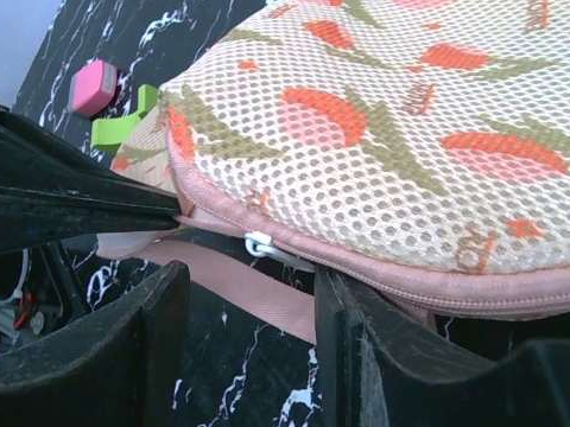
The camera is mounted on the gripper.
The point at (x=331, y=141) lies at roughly 13.9 centimeters from the camera.
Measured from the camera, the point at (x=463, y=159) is 13.3 centimeters away.
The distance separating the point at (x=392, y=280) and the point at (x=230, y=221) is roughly 4.7 centimeters.
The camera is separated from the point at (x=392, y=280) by 12.3 centimeters.
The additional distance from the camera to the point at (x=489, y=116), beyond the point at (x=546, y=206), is 2.3 centimeters.
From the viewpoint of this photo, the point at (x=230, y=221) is 14.2 centimeters away.
